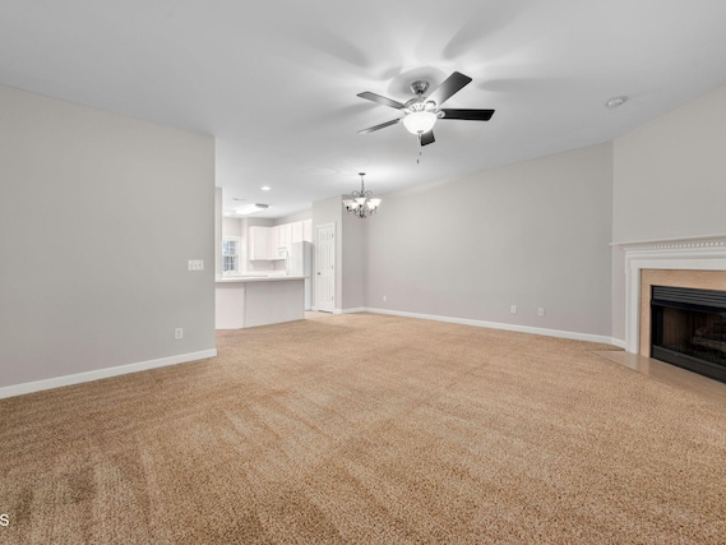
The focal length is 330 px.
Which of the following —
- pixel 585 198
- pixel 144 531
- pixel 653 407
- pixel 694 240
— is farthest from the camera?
pixel 585 198

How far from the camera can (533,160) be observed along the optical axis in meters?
5.15

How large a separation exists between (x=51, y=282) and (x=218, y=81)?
2.43 meters

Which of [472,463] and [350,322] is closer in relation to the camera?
[472,463]

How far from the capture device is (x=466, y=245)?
610 cm

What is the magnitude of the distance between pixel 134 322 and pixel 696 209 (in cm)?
598

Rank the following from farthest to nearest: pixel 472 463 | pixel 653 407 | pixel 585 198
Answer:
1. pixel 585 198
2. pixel 653 407
3. pixel 472 463

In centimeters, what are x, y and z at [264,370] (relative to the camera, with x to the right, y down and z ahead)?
(-104, 105, 357)

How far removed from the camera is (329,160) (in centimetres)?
520

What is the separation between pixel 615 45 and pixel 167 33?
3.26 meters

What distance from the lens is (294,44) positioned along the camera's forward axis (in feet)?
8.10

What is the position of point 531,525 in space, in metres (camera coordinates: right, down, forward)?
(0.72, 1.08, 1.38)

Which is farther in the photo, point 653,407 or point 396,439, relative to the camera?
point 653,407

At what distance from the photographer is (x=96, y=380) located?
11.1 ft

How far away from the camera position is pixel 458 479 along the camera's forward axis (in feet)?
5.57

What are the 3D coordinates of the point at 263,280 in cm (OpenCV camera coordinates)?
(-184, 14, 625)

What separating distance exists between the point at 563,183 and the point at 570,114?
1530 mm

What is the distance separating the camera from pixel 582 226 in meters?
4.67

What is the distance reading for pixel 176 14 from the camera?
7.15 feet

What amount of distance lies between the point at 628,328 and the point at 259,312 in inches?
224

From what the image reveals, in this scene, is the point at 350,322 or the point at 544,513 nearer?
the point at 544,513

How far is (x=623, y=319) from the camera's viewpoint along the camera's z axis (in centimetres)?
423

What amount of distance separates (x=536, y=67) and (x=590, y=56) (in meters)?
0.38
